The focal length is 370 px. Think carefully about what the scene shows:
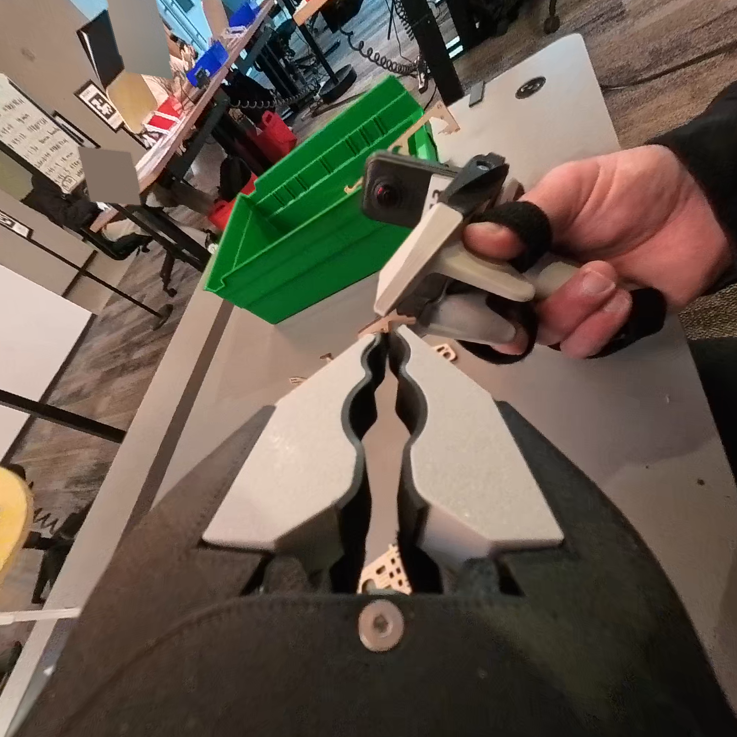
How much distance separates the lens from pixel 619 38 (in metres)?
1.442

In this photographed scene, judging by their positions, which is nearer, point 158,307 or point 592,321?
point 592,321

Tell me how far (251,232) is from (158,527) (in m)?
0.567

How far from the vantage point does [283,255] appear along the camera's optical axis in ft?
1.365

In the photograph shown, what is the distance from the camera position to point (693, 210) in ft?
0.584

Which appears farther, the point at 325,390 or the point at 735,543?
the point at 735,543

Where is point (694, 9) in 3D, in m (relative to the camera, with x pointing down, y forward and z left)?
(-1.293, 1.279, -1.174)

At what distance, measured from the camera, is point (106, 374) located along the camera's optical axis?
3203mm

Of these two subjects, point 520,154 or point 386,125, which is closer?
point 520,154

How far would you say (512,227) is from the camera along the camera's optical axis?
16.3 cm

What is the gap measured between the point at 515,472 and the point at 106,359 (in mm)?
4086

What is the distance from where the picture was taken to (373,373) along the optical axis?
12.4cm

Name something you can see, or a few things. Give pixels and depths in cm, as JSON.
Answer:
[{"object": "green bin", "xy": [316, 225], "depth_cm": 38.1}, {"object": "grey table", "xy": [587, 454], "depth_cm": 22.2}]

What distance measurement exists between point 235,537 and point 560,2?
2758mm

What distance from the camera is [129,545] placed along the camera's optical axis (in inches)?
2.54

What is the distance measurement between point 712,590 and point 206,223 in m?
3.892

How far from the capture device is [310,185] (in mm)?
559

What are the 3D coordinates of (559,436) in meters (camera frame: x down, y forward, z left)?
(0.044, 0.237, -0.126)
